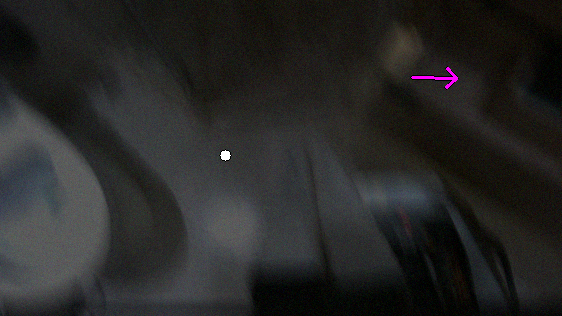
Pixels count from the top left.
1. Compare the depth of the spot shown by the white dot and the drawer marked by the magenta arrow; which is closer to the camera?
the drawer marked by the magenta arrow
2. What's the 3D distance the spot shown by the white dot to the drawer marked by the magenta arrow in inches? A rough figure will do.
33 inches
